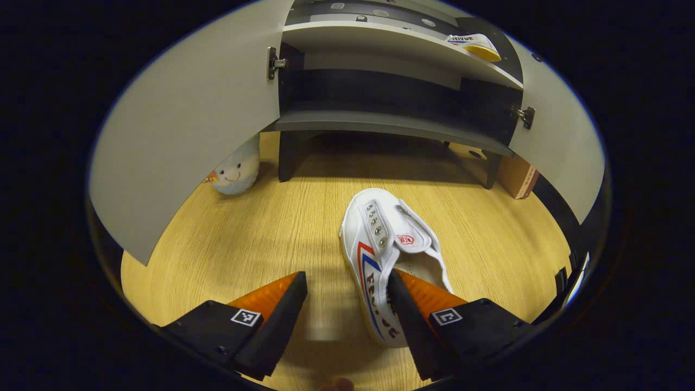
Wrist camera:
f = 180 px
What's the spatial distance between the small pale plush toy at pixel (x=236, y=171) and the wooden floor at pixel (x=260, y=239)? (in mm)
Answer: 135 mm
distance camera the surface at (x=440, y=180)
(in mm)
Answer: 352 mm
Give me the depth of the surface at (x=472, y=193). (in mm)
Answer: 327 mm
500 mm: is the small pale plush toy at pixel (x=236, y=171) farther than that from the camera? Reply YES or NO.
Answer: NO
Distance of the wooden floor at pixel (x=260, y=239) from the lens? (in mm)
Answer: 219 mm
